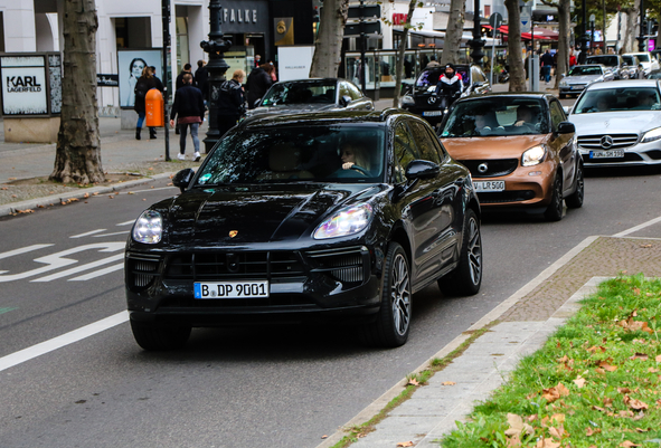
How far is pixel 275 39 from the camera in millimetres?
53568

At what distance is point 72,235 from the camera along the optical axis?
43.7 feet

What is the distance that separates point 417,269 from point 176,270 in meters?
1.81

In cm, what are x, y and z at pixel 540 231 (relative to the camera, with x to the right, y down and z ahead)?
(249, 9, 1273)

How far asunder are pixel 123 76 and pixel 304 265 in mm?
25414

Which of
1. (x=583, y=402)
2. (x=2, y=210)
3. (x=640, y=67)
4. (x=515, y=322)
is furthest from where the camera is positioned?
(x=640, y=67)

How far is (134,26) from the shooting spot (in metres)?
44.7

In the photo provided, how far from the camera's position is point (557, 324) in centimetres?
685

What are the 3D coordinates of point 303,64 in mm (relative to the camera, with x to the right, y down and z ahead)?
(-969, -5773, 38813)

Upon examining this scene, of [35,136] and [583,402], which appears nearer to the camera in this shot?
[583,402]

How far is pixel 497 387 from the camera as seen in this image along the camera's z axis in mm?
5443

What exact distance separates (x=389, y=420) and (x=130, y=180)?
15.1 meters

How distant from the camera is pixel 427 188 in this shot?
26.2 feet

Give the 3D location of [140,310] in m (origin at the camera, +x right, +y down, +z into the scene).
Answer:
(-1.20, 0.54, 6.78)

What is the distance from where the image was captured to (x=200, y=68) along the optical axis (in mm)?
32950

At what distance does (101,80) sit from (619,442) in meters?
30.1

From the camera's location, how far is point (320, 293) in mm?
6473

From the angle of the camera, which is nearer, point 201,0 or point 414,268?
point 414,268

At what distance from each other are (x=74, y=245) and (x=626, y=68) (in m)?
47.9

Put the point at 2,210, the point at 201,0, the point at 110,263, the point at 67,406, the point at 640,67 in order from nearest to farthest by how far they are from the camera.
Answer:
the point at 67,406 → the point at 110,263 → the point at 2,210 → the point at 201,0 → the point at 640,67

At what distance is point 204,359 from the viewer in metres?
6.98

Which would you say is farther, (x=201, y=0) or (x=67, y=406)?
(x=201, y=0)

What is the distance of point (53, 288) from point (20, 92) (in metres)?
17.4
